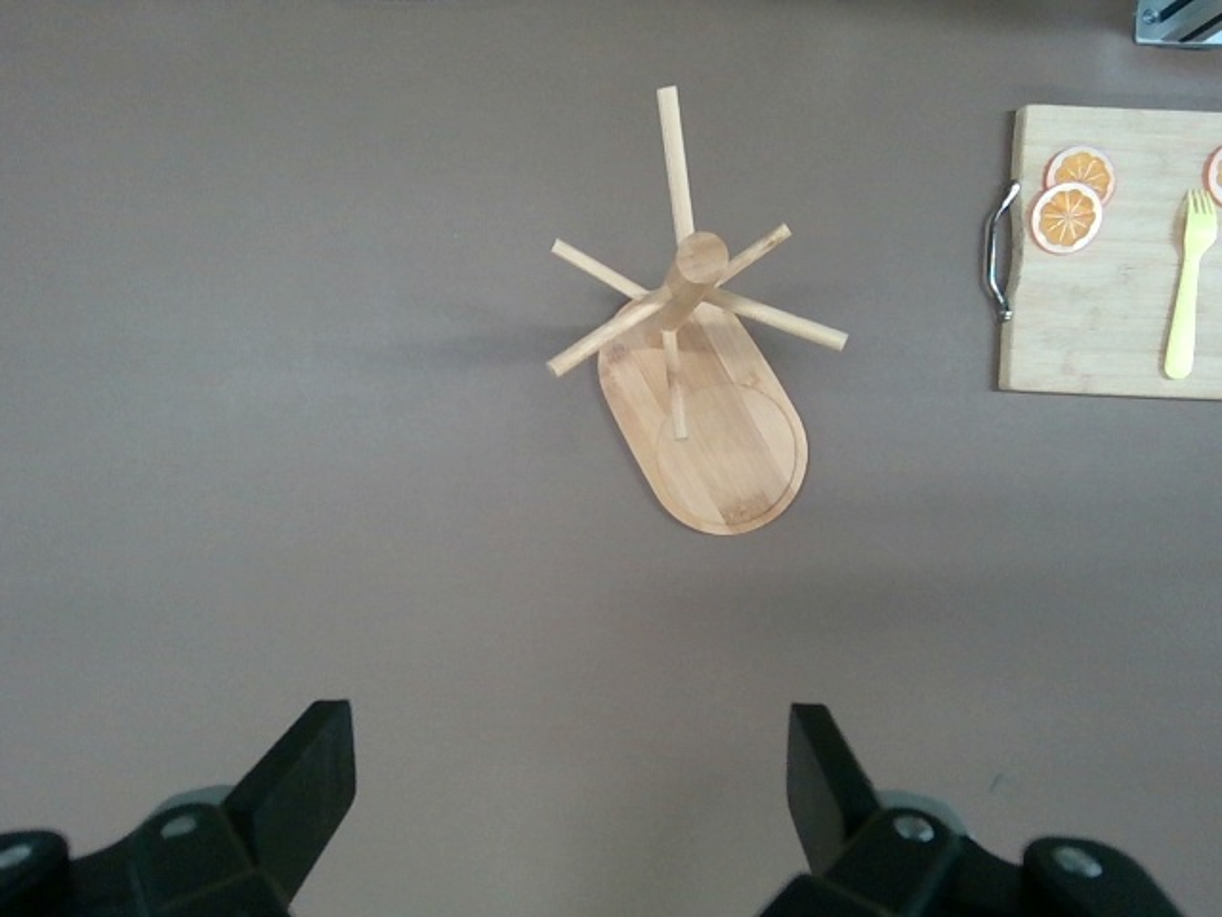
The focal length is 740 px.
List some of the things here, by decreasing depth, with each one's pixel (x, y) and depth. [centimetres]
- gray metal object: [991, 279]; 63.1 cm
- wooden mug rack: [711, 426]; 62.6 cm
- wooden cutting board: [1095, 319]; 62.4 cm
- yellow fork: [1192, 243]; 61.9 cm
- orange slice: [1064, 218]; 61.3 cm
- orange slice: [1087, 165]; 61.3 cm

